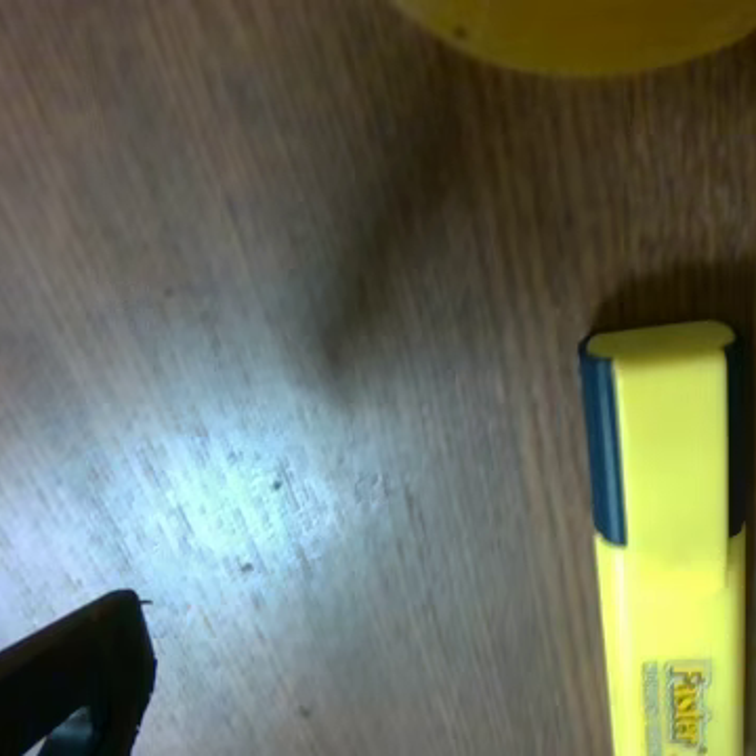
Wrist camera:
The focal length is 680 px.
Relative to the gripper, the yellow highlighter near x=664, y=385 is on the right.
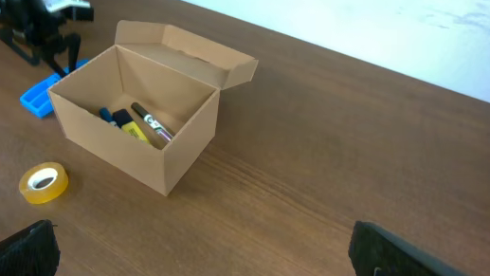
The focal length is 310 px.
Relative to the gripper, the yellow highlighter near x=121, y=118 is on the left.
